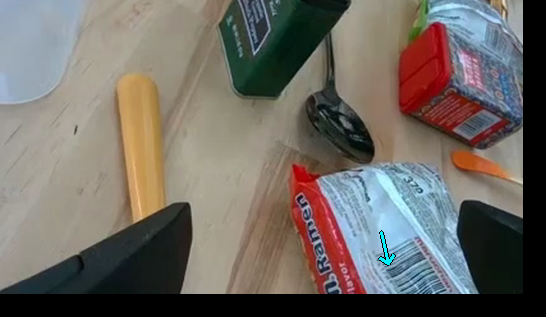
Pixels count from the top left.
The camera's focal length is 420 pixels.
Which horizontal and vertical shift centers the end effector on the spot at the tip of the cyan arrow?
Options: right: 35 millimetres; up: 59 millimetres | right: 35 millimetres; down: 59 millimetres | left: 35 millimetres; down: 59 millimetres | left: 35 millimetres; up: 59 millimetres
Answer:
right: 35 millimetres; down: 59 millimetres
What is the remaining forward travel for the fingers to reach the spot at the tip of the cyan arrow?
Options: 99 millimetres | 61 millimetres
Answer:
61 millimetres
